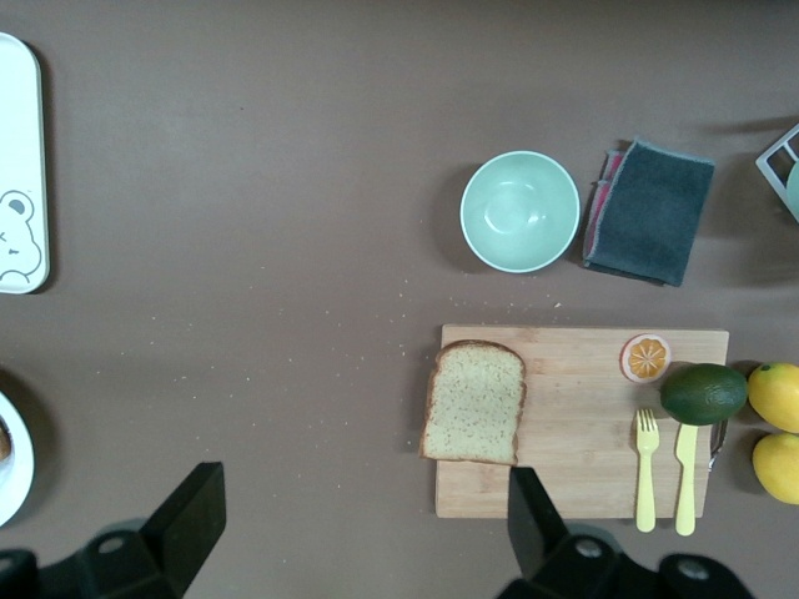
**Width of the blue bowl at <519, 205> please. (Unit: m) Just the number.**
0.12

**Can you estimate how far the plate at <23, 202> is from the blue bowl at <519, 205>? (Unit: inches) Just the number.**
21

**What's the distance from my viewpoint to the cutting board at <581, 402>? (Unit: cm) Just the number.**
56

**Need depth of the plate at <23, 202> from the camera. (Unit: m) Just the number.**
0.52

